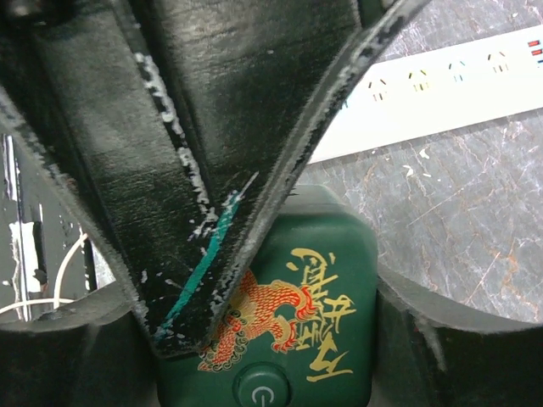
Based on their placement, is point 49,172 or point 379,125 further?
point 379,125

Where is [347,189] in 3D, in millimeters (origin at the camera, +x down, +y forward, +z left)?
(-14, 373, -77)

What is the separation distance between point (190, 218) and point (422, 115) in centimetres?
34.1

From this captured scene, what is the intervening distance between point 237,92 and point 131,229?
32mm

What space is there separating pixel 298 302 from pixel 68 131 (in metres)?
0.062

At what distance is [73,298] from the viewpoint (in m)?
0.354

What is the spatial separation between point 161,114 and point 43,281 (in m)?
0.372

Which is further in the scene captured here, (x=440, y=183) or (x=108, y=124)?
(x=440, y=183)

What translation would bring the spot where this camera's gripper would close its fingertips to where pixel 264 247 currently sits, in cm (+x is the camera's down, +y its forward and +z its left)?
(-0.7, -6.3, -0.1)

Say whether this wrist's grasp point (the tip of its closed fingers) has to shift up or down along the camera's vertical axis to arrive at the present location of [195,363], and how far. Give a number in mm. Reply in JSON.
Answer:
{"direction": "down", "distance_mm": 18}

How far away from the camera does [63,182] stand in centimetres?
6.2

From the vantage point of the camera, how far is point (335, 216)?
9.0cm

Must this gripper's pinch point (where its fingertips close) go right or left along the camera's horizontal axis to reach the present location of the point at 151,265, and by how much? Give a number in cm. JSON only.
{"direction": "left", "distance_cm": 2.2}

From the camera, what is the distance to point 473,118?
0.358 m

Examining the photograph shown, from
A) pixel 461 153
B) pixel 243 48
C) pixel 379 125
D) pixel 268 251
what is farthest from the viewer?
pixel 461 153

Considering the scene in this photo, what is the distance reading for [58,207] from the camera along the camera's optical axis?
1.213 feet

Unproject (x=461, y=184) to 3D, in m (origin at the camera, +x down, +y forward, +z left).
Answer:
(-0.019, 0.374, -0.194)

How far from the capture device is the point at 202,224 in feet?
0.230

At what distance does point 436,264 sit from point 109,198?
1.165 ft

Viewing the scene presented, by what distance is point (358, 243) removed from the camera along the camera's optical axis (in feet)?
0.296

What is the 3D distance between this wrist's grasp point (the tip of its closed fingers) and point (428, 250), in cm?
26.6

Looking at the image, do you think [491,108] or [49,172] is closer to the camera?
[49,172]

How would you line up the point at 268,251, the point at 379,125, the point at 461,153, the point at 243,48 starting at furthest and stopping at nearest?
the point at 461,153
the point at 379,125
the point at 268,251
the point at 243,48

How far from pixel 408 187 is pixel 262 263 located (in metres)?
0.321

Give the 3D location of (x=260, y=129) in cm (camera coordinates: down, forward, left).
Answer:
(-1.3, 6.5, 0.2)

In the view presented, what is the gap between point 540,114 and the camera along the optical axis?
1.269 ft

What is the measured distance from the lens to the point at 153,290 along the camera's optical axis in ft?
0.247
